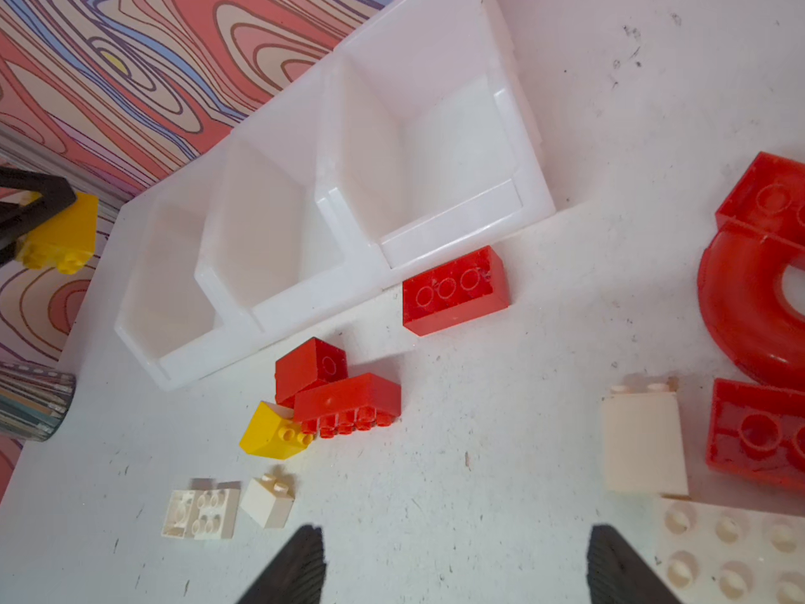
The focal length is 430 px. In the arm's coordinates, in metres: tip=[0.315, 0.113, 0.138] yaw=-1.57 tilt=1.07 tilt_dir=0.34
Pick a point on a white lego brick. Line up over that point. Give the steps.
White lego brick: pixel (771, 567)
Going straight down, the gripper lands at: (592, 551)
Offset right in the image ≈ 0.064 m
Offset up in the image ≈ -0.005 m
Image right, in the arm's axes = (cos(yaw), sin(yaw)) = (cos(-1.57), sin(-1.57)) = (0.001, -1.000)
Image up, in the arm's axes = (-sin(yaw), cos(yaw)) = (1.000, 0.001)
Move = offset right × image right + offset up × image up = 0.064 × (0.001, -1.000) + (-0.005) × (1.000, 0.001) = (-0.005, -0.064) m
Target = tip + move = (0.315, 0.113) + (-0.005, -0.064) = (0.310, 0.049) m
Length of the move = √((-0.005)² + (-0.064)²) = 0.064 m
Lined up to begin with (within 0.02 m)? 0.064 ≥ 0.02, so no
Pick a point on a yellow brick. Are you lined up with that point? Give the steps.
Yellow brick: pixel (272, 438)
Going straight down, the gripper lands at: (592, 551)
Offset right in the image ≈ -0.189 m
Offset up in the image ≈ 0.064 m
Image right, in the arm's axes = (cos(yaw), sin(yaw)) = (cos(-1.57), sin(-1.57)) = (0.001, -1.000)
Image up, in the arm's axes = (-sin(yaw), cos(yaw)) = (1.000, 0.001)
Move = offset right × image right + offset up × image up = -0.189 × (0.001, -1.000) + 0.064 × (1.000, 0.001) = (0.064, 0.189) m
Target = tip + move = (0.315, 0.113) + (0.064, 0.189) = (0.379, 0.302) m
Length of the move = √(0.064² + 0.189²) = 0.200 m
Lined up (within 0.02 m)? 0.200 ≥ 0.02, so no
